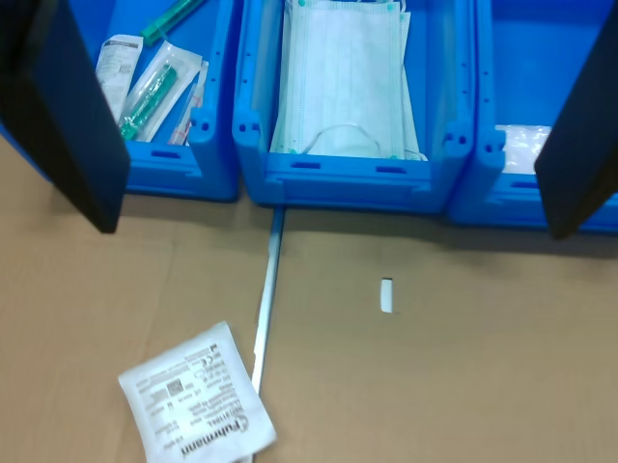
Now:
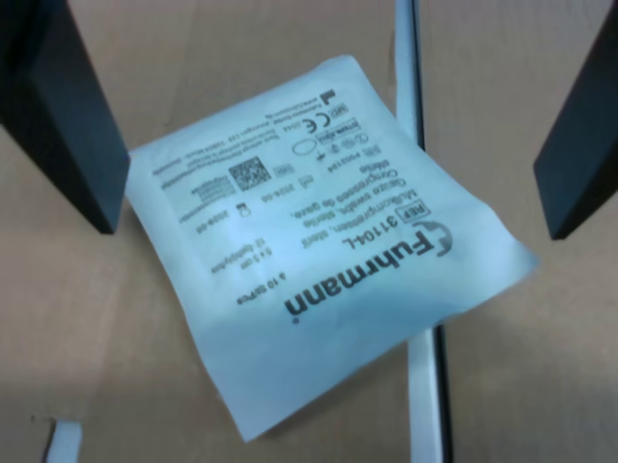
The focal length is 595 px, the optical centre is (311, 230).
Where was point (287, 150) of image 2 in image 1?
[192, 376]
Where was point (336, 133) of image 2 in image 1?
[213, 367]
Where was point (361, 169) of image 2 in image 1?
[219, 387]
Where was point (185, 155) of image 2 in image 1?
[149, 377]
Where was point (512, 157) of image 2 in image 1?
[302, 366]
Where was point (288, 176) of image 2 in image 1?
[190, 389]
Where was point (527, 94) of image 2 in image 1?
[318, 330]
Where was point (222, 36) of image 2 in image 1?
[177, 290]
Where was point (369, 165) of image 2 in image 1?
[223, 385]
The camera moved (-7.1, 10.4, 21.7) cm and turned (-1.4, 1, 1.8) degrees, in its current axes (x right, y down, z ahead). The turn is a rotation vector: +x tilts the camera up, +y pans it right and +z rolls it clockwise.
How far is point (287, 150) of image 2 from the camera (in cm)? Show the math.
Same point in image 1: (192, 376)
Lens distortion: small
Without the rotation = (192, 376) rotated by (1.4, -1, -1.8) degrees = (186, 365)
Parallax in y = 365 - 150 = 215 px
Pixels from centre = 365 - 230 = 135 px
Depth = (focal length * move down - pixels from centre * move ahead) / parallax = (595 * 10.4 - 135 * 21.7) / 215 = (6188 - 2929.5) / 215 = 3258.5 / 215 = 15.2 cm
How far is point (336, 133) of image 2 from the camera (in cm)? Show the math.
Same point in image 1: (213, 367)
Lens distortion: small
Without the rotation = (213, 367) rotated by (1.4, -1, -1.8) degrees = (207, 355)
Parallax in y = 355 - 133 = 222 px
Pixels from centre = 355 - 230 = 125 px
Depth = (focal length * move down - pixels from centre * move ahead) / parallax = (595 * 10.4 - 125 * 21.7) / 222 = (6188 - 2712.5) / 222 = 3475.5 / 222 = 15.7 cm
